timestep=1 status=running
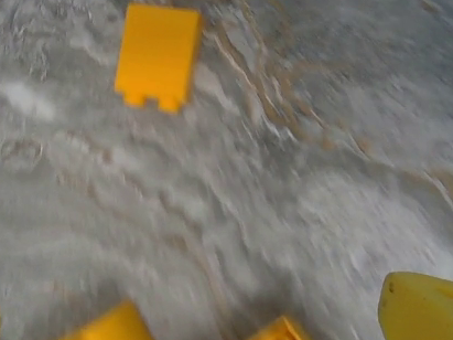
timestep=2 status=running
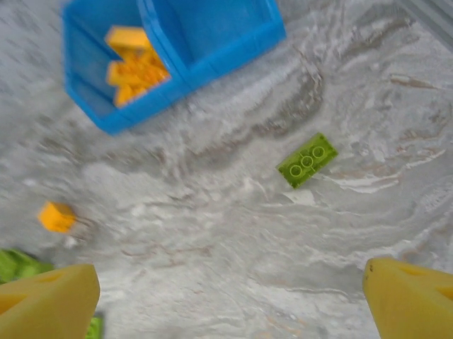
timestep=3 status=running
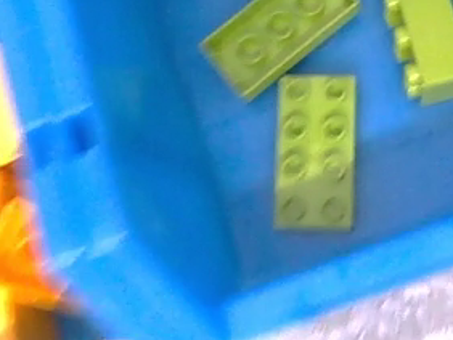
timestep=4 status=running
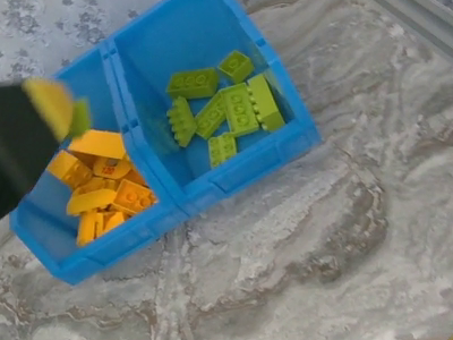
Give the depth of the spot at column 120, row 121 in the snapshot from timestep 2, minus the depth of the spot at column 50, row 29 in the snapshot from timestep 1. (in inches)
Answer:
8.9 inches
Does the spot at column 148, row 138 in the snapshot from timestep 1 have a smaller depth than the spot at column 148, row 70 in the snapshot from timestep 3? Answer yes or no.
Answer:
yes
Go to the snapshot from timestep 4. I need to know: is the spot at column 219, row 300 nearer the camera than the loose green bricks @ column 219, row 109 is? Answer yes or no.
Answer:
yes
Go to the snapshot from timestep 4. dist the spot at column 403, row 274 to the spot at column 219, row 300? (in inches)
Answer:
6.6 inches
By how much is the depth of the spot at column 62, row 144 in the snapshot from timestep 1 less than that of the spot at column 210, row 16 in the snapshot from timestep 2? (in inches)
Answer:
11.1 inches
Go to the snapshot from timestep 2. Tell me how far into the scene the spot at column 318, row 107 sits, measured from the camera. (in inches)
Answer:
14.0 inches
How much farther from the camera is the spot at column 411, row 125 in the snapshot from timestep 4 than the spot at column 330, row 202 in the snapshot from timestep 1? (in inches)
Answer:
9.5 inches
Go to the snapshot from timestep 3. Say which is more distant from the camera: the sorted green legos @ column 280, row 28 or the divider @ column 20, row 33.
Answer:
the sorted green legos
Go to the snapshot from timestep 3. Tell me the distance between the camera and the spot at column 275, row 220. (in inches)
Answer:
10.1 inches
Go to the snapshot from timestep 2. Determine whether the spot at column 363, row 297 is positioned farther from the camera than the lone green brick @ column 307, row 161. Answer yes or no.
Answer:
no
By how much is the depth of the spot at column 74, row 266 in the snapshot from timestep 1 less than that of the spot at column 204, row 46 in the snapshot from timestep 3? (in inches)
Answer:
2.6 inches
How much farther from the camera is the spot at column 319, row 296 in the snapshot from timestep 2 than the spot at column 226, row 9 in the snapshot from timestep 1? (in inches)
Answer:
3.8 inches
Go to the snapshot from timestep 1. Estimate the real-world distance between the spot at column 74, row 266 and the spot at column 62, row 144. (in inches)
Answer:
2.3 inches
